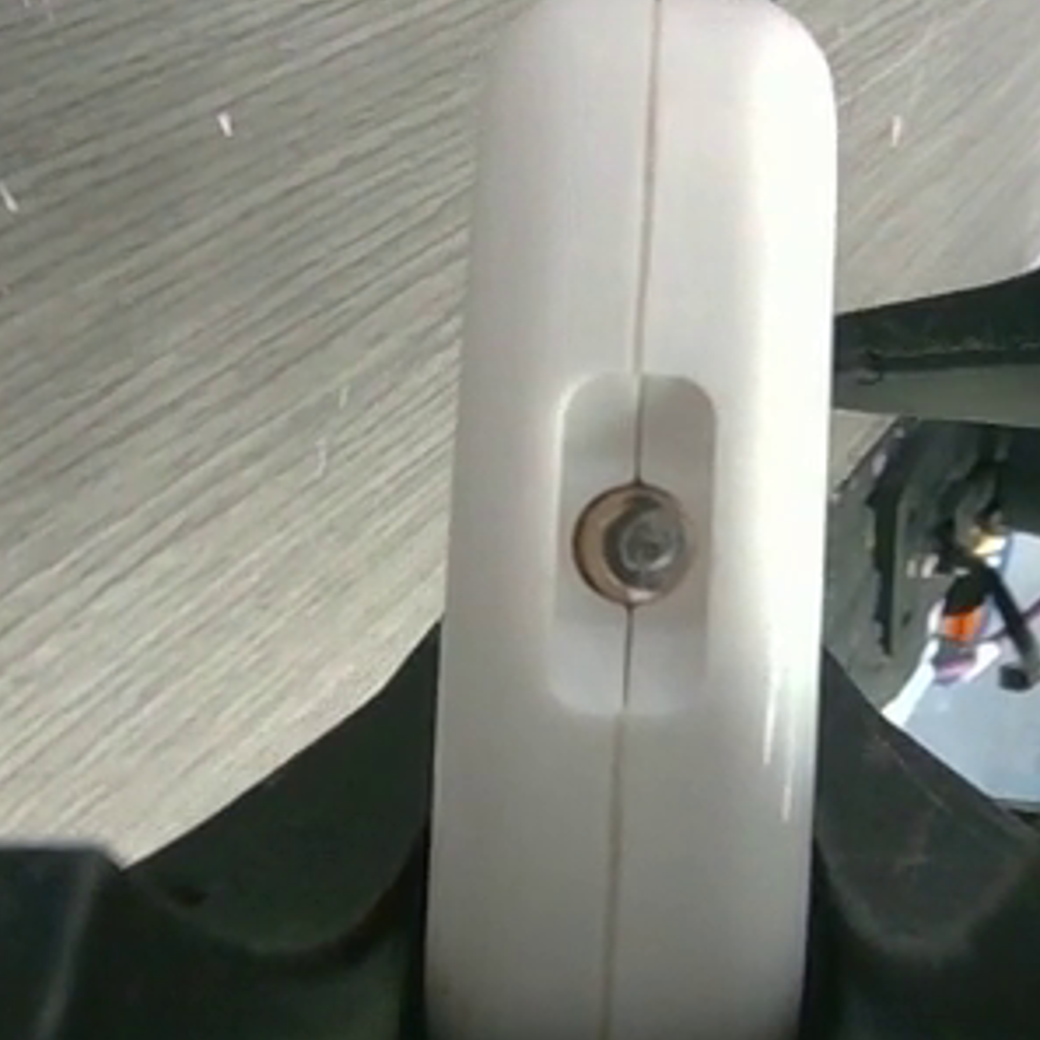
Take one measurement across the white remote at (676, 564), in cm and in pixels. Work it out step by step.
Actual size ≈ 1.8 cm
Edge pixels: (450, 554), (821, 571)
Size in the image = √((821 − 450)² + (571 − 554)²) = 371 px
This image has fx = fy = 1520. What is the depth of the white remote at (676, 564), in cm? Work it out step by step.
Depth = focal length × actual size / size in the image = 1520 × 1.8 / 371 = 7.4 cm
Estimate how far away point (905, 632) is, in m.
0.50
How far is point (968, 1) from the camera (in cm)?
44.4
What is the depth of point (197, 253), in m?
0.20
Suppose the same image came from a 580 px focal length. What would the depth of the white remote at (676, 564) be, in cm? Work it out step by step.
Depth = focal length × actual size / size in the image = 580 × 1.8 / 371 = 2.8 cm
